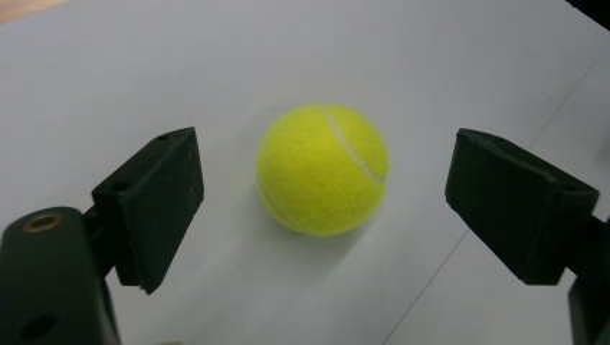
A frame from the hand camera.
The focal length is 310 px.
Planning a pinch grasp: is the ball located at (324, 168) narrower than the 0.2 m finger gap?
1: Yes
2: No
1
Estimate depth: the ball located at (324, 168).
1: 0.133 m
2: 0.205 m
1
